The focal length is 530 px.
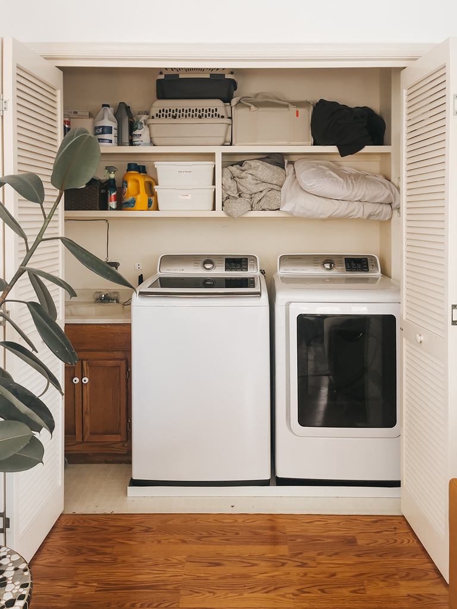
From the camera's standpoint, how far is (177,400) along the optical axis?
8.38 feet

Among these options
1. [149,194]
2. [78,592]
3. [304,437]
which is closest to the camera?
[78,592]

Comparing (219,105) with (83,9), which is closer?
(83,9)

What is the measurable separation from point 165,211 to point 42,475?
151 cm

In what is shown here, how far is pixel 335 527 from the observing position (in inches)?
90.7

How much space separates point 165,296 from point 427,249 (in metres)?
1.18

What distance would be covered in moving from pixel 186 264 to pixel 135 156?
0.75m

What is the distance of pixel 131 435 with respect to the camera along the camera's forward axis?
285 cm

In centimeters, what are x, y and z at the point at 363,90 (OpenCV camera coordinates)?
(80, -127, 314)

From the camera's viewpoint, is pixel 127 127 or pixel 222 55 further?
pixel 127 127

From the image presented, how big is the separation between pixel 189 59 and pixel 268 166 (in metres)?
0.88

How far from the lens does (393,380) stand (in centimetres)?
256

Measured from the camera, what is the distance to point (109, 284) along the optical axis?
3.31 meters

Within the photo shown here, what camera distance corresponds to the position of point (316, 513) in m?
2.42

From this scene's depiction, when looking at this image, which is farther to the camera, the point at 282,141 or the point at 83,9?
the point at 282,141

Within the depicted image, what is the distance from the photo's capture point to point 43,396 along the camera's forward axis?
81.2 inches

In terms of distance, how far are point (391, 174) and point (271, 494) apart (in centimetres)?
183

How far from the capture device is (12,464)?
1.12 m

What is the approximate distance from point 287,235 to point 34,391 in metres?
1.81

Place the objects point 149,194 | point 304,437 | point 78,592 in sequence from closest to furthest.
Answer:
point 78,592, point 304,437, point 149,194

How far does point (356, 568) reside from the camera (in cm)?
202

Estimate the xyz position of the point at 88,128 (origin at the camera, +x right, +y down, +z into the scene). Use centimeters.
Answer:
(-81, -102, 305)

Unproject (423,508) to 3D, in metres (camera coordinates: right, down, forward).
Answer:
(0.77, 0.81, 2.10)
